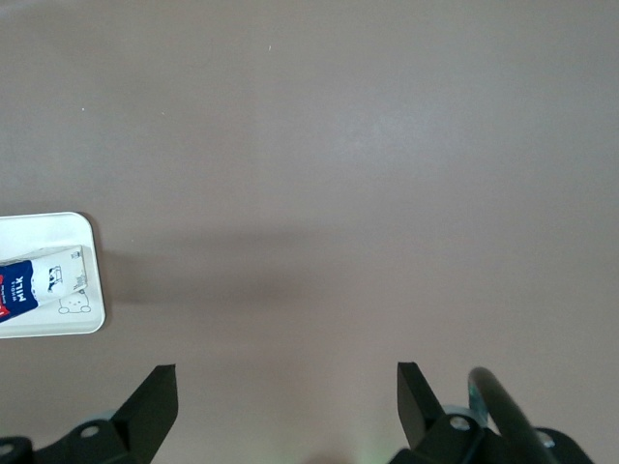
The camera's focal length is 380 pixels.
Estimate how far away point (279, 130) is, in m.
0.615
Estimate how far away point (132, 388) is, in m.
0.698
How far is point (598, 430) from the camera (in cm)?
68.0
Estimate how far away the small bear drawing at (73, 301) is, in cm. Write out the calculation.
Real size ≈ 5.2 cm
Opposite edges: (60, 303), (88, 300)
Apparent size = √((88 - 60)² + (303 - 300)²) = 28 px
Distance from the camera = focal length · real size / apparent size = 380 · 5.2 / 28 = 70.6 cm
